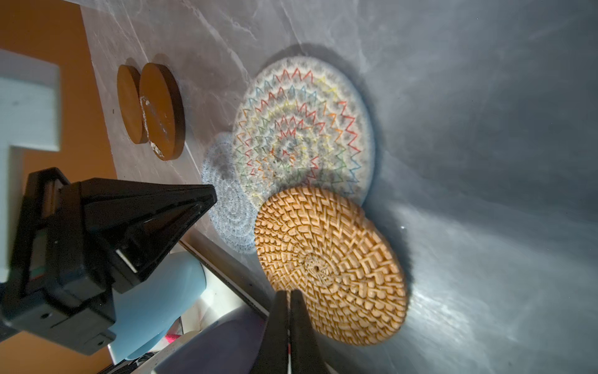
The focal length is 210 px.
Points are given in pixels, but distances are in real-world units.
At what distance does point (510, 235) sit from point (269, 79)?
14.0cm

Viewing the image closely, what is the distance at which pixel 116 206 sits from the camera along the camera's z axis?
0.423 feet

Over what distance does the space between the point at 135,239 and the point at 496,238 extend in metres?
0.20

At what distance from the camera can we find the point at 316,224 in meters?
0.12

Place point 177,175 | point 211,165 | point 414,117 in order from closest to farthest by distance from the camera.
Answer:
point 414,117, point 211,165, point 177,175

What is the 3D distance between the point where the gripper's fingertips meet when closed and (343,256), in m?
0.04

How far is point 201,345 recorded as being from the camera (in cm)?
17.0

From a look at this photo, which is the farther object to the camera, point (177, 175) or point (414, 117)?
point (177, 175)

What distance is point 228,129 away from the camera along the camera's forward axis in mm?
187

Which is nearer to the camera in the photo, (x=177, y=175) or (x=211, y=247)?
(x=211, y=247)

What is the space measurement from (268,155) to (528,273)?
137 mm

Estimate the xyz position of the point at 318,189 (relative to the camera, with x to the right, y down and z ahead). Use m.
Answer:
(0.015, 0.004, 0.118)

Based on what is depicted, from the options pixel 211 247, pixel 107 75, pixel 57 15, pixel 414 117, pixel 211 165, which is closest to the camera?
pixel 414 117

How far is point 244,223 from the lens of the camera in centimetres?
19.1

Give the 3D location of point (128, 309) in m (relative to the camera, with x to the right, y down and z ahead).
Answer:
(-0.167, 0.122, 0.213)

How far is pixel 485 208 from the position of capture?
8.5 centimetres

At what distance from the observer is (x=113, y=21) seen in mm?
327

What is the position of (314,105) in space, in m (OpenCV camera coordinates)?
(0.013, -0.040, 0.119)

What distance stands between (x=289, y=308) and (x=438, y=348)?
8.6 centimetres

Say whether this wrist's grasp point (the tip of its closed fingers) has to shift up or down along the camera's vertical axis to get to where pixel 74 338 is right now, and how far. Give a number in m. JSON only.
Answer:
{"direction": "down", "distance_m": 0.028}

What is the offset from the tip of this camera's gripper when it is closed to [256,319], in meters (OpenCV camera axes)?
(-0.033, 0.072, 0.103)

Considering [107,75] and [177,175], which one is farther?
[107,75]

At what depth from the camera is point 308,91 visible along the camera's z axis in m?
0.12

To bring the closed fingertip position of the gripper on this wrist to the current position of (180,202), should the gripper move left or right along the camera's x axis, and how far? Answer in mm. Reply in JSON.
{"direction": "left", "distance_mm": 83}

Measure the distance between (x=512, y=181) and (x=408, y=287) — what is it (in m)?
0.07

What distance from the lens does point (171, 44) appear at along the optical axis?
0.22 metres

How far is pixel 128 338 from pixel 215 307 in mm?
94
